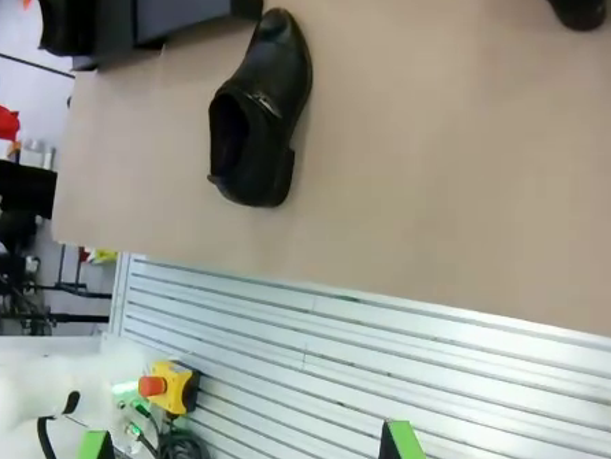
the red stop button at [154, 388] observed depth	84.0cm
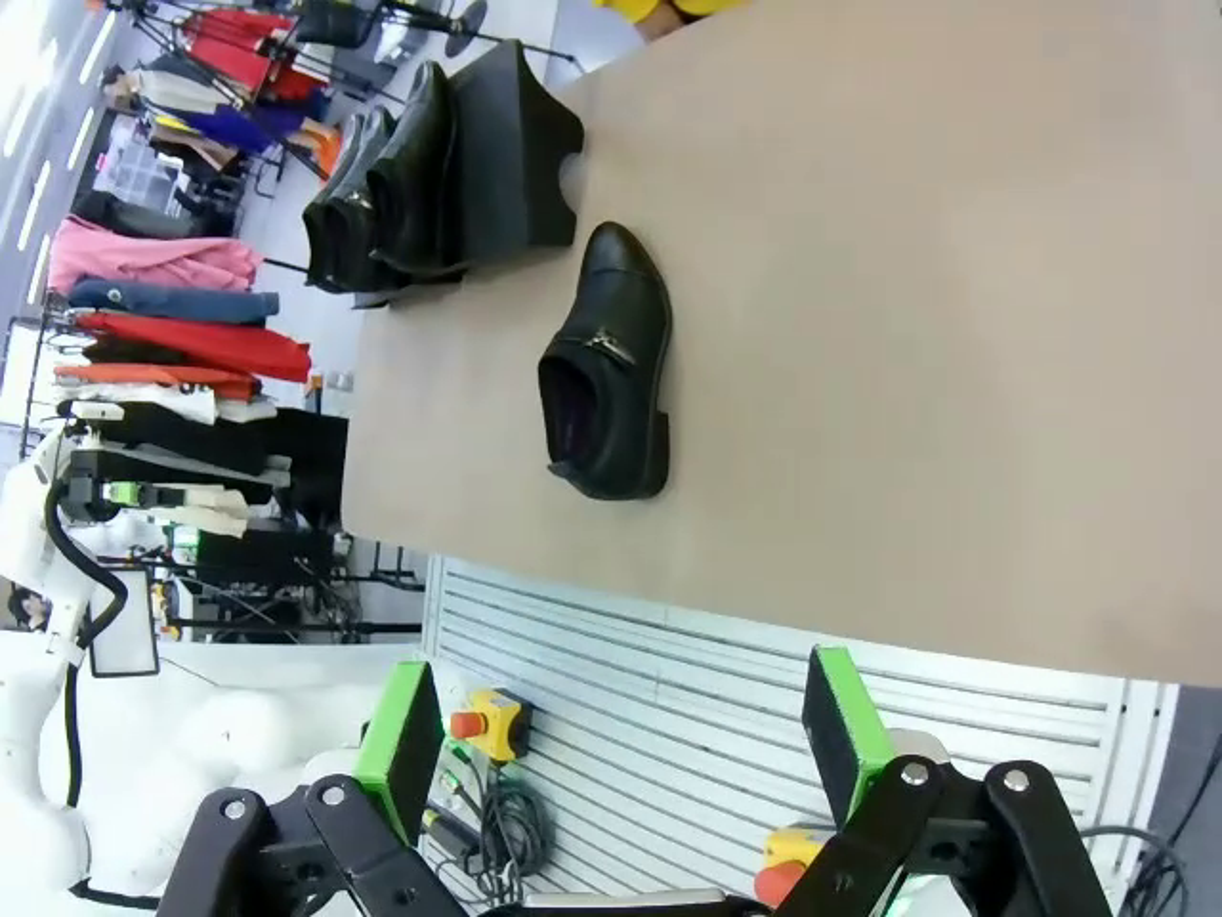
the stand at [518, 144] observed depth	68.2cm
